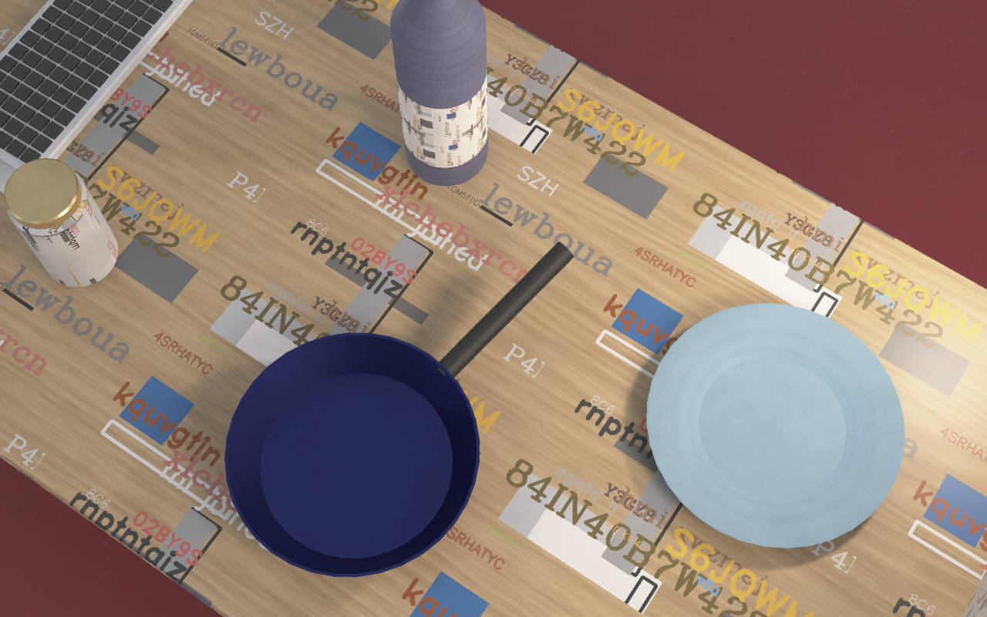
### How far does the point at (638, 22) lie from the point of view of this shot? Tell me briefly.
Around 2.39 metres.

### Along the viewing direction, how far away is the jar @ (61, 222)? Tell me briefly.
Estimated at 1.32 metres.

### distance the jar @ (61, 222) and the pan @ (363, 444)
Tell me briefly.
Around 0.35 metres, point to point.

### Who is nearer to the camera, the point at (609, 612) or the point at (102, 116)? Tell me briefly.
The point at (609, 612) is the nearer one.

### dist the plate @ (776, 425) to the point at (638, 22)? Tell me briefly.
roughly 1.17 metres

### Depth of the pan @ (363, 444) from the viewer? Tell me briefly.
1.37 metres from the camera.

